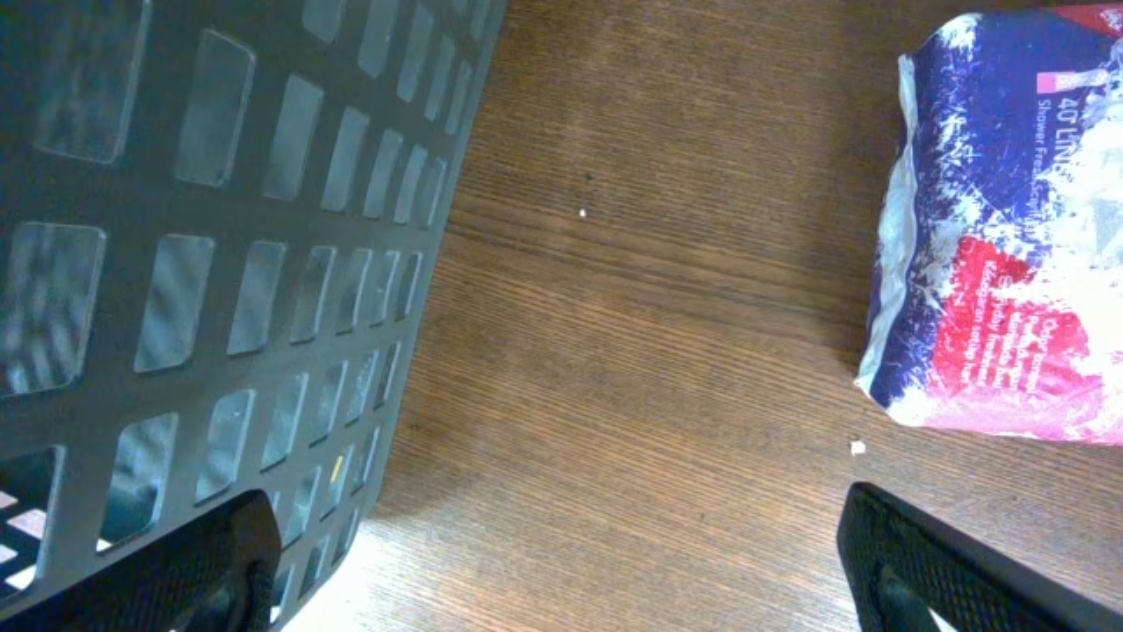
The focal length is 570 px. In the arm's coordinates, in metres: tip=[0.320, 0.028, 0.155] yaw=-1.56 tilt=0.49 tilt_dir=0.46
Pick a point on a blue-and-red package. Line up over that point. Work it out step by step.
Blue-and-red package: pixel (1009, 230)
Spot straight below the gripper: (644, 386)
Gap right in the picture ≈ 0.115 m
Gap up in the picture ≈ 0.060 m
Picture right, in the arm's axes = (cos(yaw), sin(yaw)) = (cos(-1.56), sin(-1.56)) = (0.011, -1.000)
Picture up, in the arm's axes = (-sin(yaw), cos(yaw)) = (1.000, 0.011)
Move = gap right × picture right + gap up × picture up = 0.115 × (0.011, -1.000) + 0.060 × (1.000, 0.011) = (0.061, -0.114) m
New position = tip + move = (0.320, 0.028) + (0.061, -0.114) = (0.381, -0.086) m
Length of the move = √(0.061² + (-0.114)²) = 0.129 m
Lined up already (within 0.02 m)? 0.129 ≥ 0.02, so no
